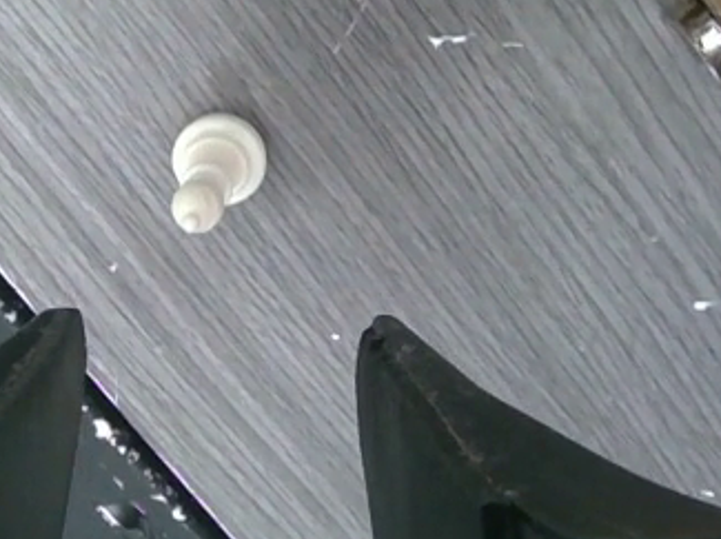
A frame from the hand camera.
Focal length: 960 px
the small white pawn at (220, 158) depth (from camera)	19.6cm
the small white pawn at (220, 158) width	1.9cm
